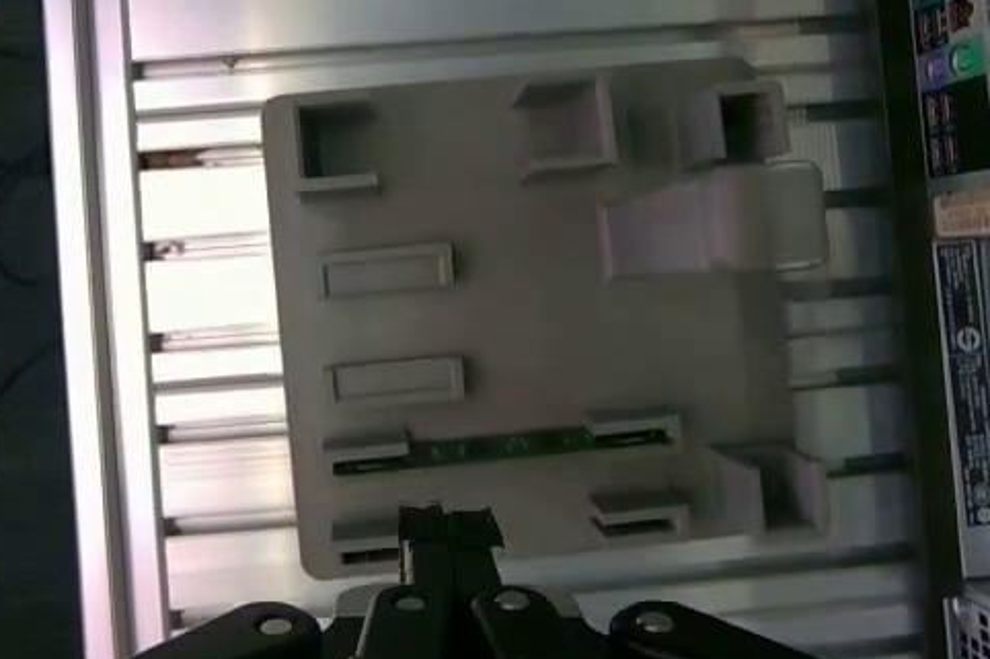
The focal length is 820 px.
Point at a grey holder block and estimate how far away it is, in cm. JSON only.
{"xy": [738, 218], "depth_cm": 21.4}
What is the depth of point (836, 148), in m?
0.363
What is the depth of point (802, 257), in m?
0.213
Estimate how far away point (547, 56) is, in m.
0.361
